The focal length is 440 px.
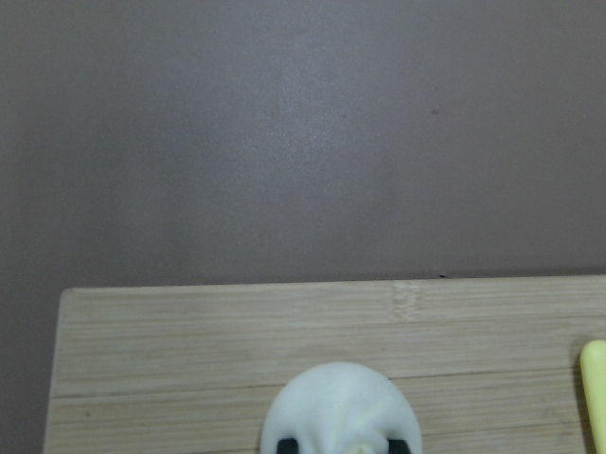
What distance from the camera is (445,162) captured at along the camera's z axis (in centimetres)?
24.4

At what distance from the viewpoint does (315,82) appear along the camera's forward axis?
0.805 ft

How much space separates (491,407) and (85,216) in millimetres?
200

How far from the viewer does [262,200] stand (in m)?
0.218

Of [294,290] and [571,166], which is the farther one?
[571,166]

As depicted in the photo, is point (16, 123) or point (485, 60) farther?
point (485, 60)

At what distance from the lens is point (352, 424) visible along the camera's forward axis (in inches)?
5.67

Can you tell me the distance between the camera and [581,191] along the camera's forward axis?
0.831 ft

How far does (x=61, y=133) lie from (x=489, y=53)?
0.250 meters

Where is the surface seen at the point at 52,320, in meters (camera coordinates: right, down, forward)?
(-0.107, 0.040, 0.185)

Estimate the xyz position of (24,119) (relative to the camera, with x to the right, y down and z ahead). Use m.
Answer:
(-0.135, -0.051, 0.210)

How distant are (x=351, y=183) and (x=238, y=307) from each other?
3.55 inches

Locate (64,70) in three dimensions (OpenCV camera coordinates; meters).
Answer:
(-0.122, -0.079, 0.222)

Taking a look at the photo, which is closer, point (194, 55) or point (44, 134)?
point (44, 134)

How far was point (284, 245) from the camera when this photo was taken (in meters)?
0.213

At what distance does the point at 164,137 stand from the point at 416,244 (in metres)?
0.139

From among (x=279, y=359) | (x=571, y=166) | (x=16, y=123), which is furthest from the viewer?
(x=571, y=166)

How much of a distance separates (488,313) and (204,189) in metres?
0.146

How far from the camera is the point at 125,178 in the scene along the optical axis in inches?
8.27

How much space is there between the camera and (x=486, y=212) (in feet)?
0.782

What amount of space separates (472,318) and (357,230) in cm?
6.7

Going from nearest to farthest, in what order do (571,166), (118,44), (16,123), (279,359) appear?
1. (279,359)
2. (16,123)
3. (118,44)
4. (571,166)

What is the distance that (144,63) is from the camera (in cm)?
23.1
